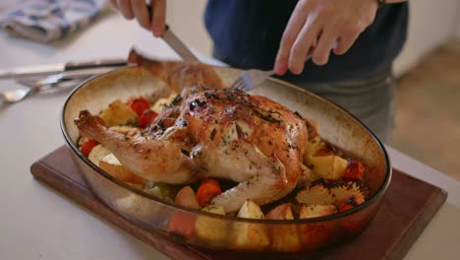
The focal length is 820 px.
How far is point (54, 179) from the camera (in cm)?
101.0
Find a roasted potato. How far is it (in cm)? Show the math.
Position in the image: (249, 229)
Edges: (248, 248), (251, 200)
Size in pixels = sqrt((251 - 248)**2 + (248 - 200)**2) = 48 px
Physical size ~ 5.1 cm
Depth = focal length * physical size / size in pixels = 820 * 5.1 / 48 = 87.1 cm
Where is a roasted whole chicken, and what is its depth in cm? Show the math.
Position in the image: (210, 137)
Edges: (81, 111), (301, 157)
Size in pixels = sqrt((301 - 81)**2 + (157 - 111)**2) = 225 px
Physical size ~ 25.4 cm
Depth = focal length * physical size / size in pixels = 820 * 25.4 / 225 = 92.6 cm
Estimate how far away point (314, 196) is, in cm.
93.9
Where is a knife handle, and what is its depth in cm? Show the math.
Position in the image: (94, 64)
Edges: (64, 67), (126, 62)
Size in pixels = sqrt((126 - 64)**2 + (67 - 62)**2) = 62 px
Physical size ~ 9.8 cm
Depth = focal length * physical size / size in pixels = 820 * 9.8 / 62 = 129.6 cm
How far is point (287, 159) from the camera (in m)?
0.928
